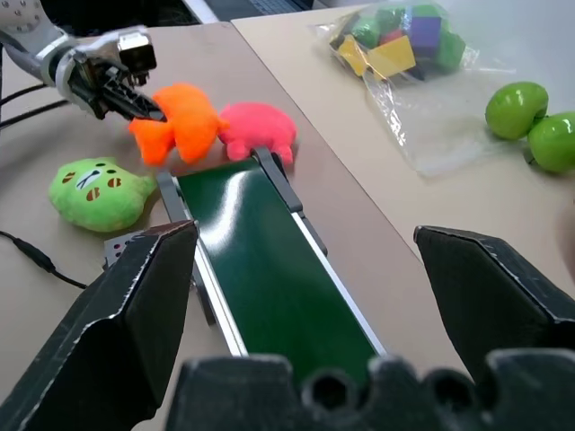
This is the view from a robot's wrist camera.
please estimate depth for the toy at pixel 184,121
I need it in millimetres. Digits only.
369
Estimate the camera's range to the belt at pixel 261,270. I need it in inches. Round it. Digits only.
11
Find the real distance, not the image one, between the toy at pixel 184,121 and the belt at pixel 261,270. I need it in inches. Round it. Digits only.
7
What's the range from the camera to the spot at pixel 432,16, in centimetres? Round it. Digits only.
57
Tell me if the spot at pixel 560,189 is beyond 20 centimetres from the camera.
yes
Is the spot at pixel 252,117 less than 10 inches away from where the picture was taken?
no
